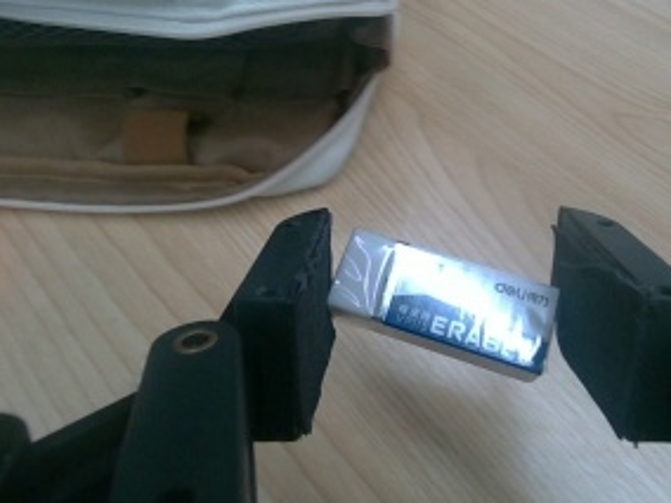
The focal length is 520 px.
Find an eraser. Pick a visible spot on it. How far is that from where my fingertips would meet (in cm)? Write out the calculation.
Where the fingertips would meet: at (439, 249), depth: about 11.2 cm
Eraser: at (445, 303), depth: about 8.8 cm
Forward = object depth - fingertip depth = 8.8 - 11.2 = -2.4 cm
Right of the fingertips: about -0.1 cm
Down from the fingertips: about 0.8 cm
Straight-line distance = sqrt(forward^2 + right^2 + down^2) = sqrt((-2.4)^2 + (-0.1)^2 + 0.8^2) = 2.5 cm
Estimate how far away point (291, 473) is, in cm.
14.2
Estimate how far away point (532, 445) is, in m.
0.142
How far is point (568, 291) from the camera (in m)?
0.093
